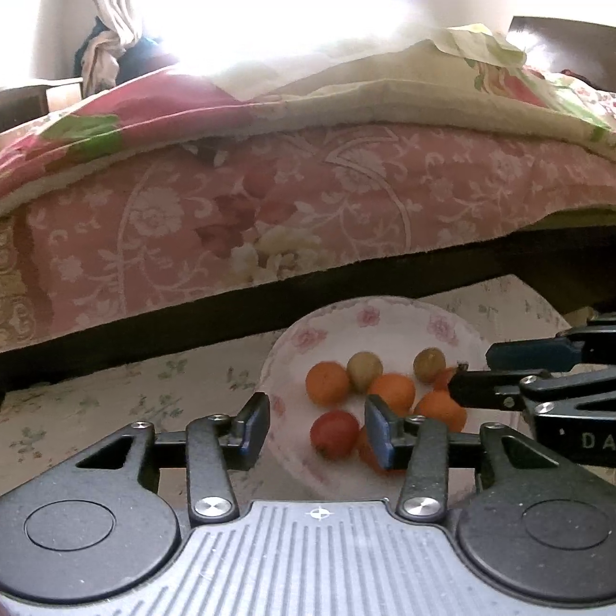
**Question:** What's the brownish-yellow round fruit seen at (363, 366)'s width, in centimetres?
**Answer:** ~2.7 centimetres

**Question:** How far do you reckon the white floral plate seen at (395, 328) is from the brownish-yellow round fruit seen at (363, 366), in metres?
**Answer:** ~0.062 metres

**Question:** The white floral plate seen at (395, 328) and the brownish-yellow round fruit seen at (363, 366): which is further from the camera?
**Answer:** The white floral plate

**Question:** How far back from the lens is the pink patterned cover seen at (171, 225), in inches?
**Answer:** ~9.6 inches

